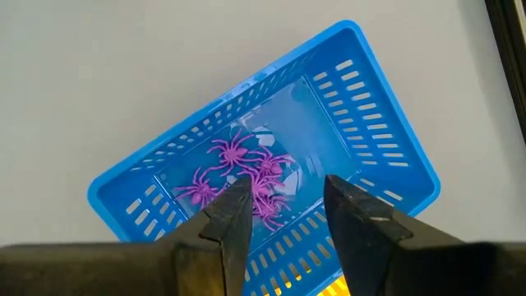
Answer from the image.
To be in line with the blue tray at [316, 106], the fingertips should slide 29mm right.
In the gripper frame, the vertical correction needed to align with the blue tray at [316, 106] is 16mm up.
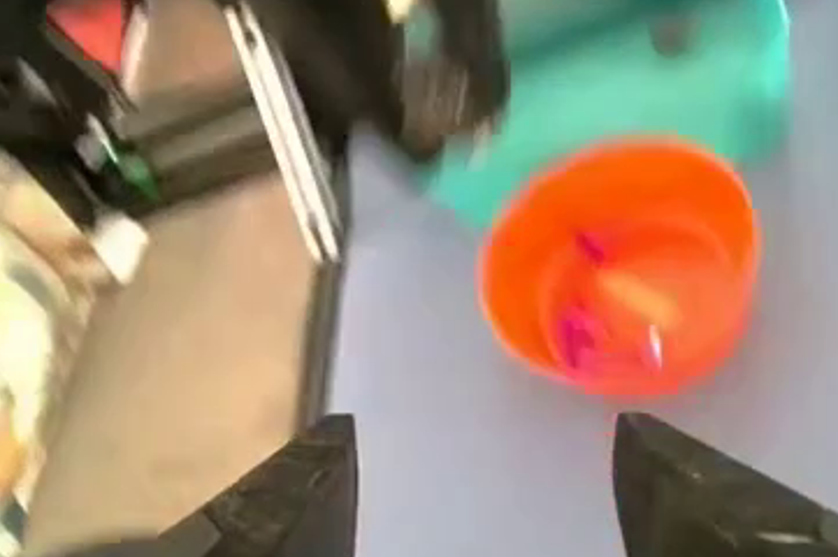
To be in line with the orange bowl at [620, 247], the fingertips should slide 91mm right.
